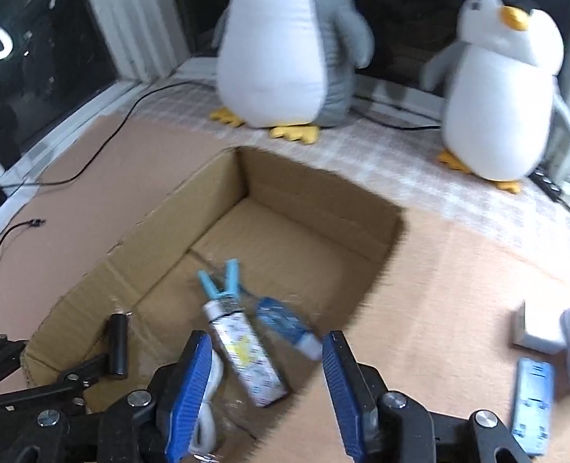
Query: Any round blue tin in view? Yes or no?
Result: no
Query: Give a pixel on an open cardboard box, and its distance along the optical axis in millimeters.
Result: [316, 173], 239 mm
